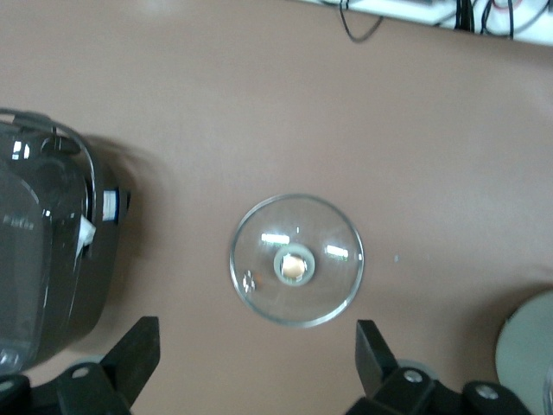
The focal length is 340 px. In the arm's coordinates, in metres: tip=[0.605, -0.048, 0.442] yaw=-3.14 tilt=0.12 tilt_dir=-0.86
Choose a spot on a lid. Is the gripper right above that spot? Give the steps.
Lid: at (296, 252)
Where the gripper would land: (293, 245)
Offset right in the picture ≈ 0.006 m
Offset up in the picture ≈ -0.011 m
Picture right, in the arm's axes = (cos(yaw), sin(yaw)) = (cos(-3.14), sin(-3.14)) = (-1.000, -0.002)
Picture up, in the arm's axes = (-sin(yaw), cos(yaw)) = (0.002, -1.000)
Move = offset right × picture right + offset up × picture up = 0.006 × (-1.000, -0.002) + (-0.011) × (0.002, -1.000) = (-0.006, 0.011) m
Goal = tip + move = (0.605, -0.048) + (-0.006, 0.011) = (0.599, -0.037) m
Length of the move = √((-0.006)² + 0.011²) = 0.013 m
Lined up (within 0.02 m)? 0.013 < 0.02, so yes
